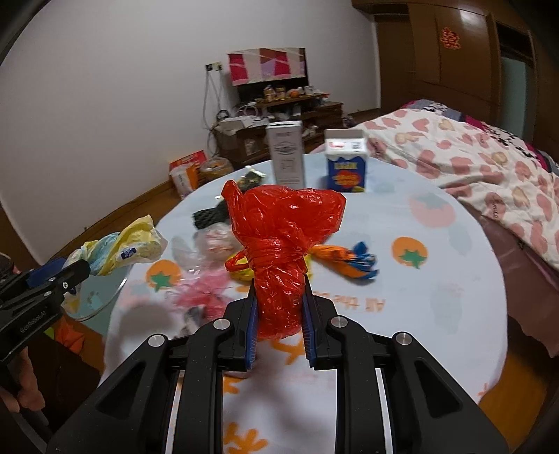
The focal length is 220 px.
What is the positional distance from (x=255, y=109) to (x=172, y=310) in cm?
190.4

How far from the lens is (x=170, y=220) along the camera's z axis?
0.384 meters

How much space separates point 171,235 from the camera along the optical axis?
0.348 m

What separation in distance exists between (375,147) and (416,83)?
303.8 centimetres

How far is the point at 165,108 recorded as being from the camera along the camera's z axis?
1.539m

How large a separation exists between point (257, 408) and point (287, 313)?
0.129 meters

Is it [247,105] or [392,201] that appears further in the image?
[247,105]

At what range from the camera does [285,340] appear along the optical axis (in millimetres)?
199

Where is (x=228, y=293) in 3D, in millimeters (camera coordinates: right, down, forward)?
(-58, 79, 252)

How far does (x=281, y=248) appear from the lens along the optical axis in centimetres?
10.6

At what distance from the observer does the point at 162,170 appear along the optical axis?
1.825 meters

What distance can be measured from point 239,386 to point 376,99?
456.9 centimetres

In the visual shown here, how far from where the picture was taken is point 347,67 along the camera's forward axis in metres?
2.520

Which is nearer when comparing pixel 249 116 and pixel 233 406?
pixel 233 406

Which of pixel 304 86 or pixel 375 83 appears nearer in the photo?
pixel 304 86

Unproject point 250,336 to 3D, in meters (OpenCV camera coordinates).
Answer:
(-0.010, 0.040, 0.073)

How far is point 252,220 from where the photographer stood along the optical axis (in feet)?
0.360

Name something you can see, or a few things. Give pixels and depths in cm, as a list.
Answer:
- orange-blue wrapper [349, 260]: 23.6 cm
- bin [97, 300]: 37.7 cm
- knotted red plastic bag [283, 226]: 10.8 cm
